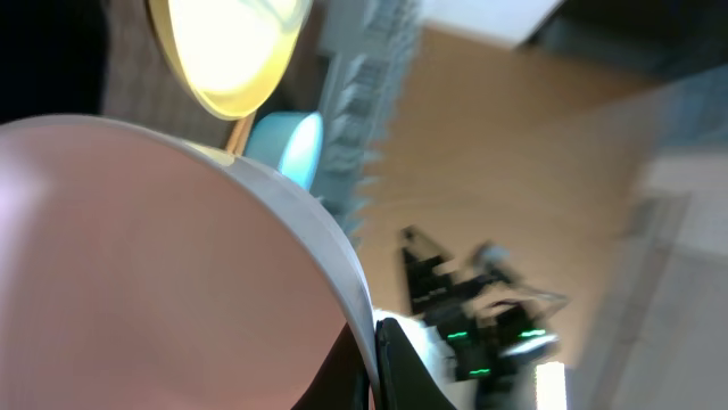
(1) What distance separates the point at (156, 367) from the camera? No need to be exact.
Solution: It's roughly 0.12 metres from the lens.
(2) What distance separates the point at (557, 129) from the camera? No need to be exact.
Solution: It's roughly 0.98 metres from the lens.
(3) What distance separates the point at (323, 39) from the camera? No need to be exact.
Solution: It's roughly 0.46 metres from the lens.
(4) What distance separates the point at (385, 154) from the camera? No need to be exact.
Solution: It's roughly 1.02 metres from the lens.
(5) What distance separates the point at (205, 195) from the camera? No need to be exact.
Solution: It's roughly 0.10 metres from the lens.
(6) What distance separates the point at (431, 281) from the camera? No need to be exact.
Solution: It's roughly 0.42 metres from the lens.
